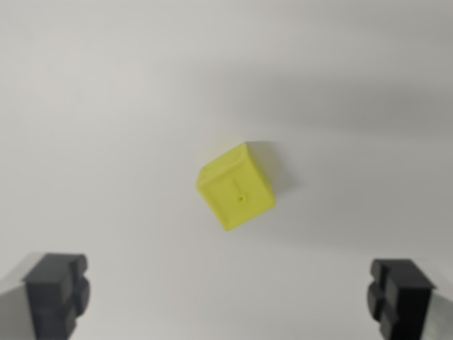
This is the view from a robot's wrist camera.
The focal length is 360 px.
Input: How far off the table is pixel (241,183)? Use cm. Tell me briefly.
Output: Relative to the table, the height of pixel (241,183) is 5.1 cm.
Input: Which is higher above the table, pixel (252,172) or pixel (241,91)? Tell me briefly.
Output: Of pixel (252,172) and pixel (241,91), pixel (252,172) is higher.
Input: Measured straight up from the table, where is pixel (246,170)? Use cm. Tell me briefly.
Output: Measured up from the table, pixel (246,170) is at 5.2 cm.
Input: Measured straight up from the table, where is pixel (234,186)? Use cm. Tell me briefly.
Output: Pixel (234,186) is 5.1 cm above the table.
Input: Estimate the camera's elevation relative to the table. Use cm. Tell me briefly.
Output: The lens's height over the table is 34.7 cm.
